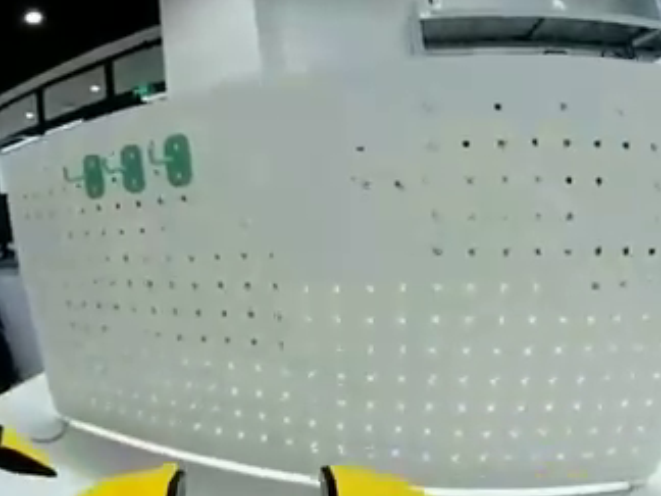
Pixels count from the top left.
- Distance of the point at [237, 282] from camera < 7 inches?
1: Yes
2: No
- 2
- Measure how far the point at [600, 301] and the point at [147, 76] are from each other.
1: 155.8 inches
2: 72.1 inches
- 1
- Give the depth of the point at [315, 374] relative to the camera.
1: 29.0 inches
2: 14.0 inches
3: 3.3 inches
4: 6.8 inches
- 2
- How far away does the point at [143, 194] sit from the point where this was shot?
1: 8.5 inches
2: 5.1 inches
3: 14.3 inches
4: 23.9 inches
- 3
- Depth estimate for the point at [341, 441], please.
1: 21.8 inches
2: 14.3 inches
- 2
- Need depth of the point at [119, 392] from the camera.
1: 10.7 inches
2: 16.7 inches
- 2
